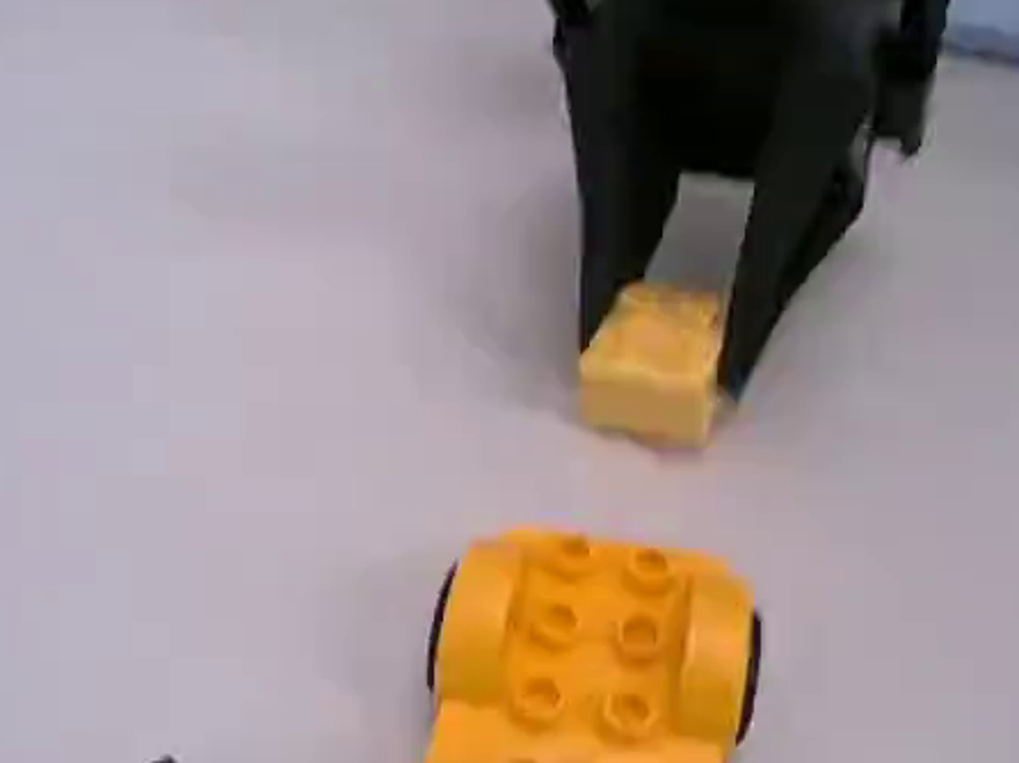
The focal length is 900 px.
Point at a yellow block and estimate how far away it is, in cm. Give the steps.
Position in the image: (645, 371)
Opposite edges: (643, 436), (658, 286)
Span in pixels = √((658 - 643)² + (436 - 286)²) = 151 px
True span ≈ 3.9 cm
Depth = focal length · true span / span in pixels = 900 · 3.9 / 151 = 23.2 cm
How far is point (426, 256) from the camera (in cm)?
27.6
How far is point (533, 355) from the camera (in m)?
0.250
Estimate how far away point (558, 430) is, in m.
0.232
